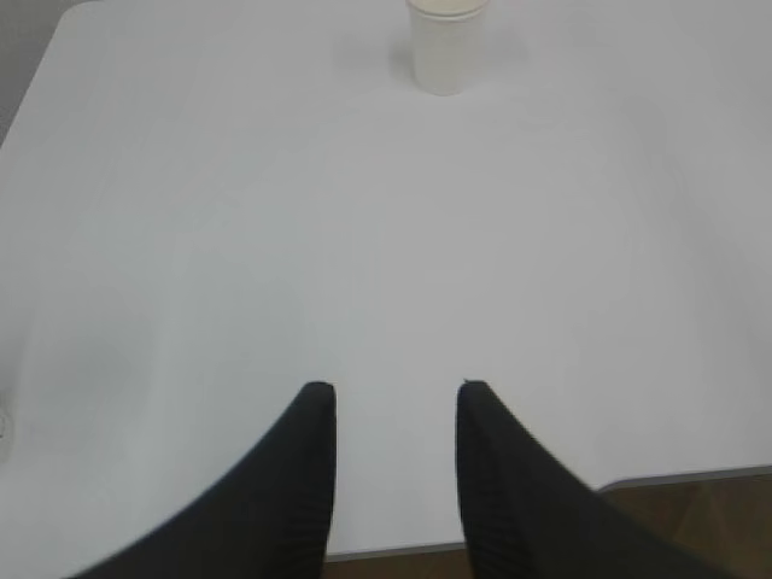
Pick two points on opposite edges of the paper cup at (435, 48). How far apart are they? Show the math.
Physical span ≈ 6.0 cm
Edge pixels: (410, 48), (478, 48)
Span in the image = 478 - 410 = 68 px
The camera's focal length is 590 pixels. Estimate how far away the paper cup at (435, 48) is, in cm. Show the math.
Distance from the camera = focal length * physical span / span in the image = 590 * 6.0 / 68 = 52.1 cm
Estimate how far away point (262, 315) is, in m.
0.417
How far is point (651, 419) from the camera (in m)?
0.368
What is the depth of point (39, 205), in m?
0.482
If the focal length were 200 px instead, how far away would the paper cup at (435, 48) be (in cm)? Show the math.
Distance from the camera = focal length * physical span / span in the image = 200 * 6.0 / 68 = 17.6 cm
